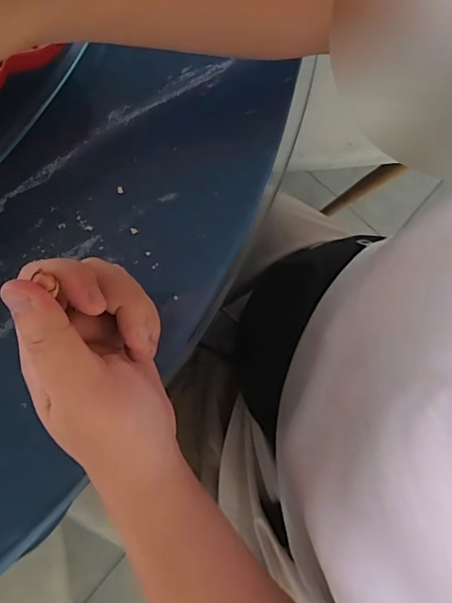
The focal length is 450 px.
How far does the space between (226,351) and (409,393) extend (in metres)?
0.21

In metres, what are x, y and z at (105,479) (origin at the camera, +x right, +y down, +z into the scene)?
(-0.060, 0.080, 0.228)

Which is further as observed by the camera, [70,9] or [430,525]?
[430,525]

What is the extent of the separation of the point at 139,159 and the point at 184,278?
0.303 feet

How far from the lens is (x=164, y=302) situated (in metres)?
0.30

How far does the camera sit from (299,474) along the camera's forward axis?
34.5 centimetres

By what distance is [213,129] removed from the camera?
0.33 metres

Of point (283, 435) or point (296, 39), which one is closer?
point (296, 39)

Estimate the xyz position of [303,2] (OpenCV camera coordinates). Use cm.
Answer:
(4.4, -17.0, 23.9)

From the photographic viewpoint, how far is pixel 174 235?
12.07 inches

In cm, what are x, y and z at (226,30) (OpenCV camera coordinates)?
(0.1, -15.3, 23.2)

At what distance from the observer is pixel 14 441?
0.873 ft

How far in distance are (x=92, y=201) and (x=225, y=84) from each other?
0.14 meters

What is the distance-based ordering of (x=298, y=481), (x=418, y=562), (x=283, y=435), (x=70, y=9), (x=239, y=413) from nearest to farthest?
(x=70, y=9) → (x=418, y=562) → (x=298, y=481) → (x=283, y=435) → (x=239, y=413)

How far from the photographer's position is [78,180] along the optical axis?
292 mm

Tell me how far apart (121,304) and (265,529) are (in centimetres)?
27.8

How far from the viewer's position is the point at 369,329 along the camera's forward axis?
33.3 centimetres

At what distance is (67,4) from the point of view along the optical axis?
16.1 centimetres

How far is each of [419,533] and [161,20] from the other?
0.853 feet

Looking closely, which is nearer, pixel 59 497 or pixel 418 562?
pixel 418 562

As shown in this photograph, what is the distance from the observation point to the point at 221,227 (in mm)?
318

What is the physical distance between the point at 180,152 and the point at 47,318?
179 millimetres

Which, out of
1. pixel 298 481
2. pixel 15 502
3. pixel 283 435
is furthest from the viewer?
pixel 283 435
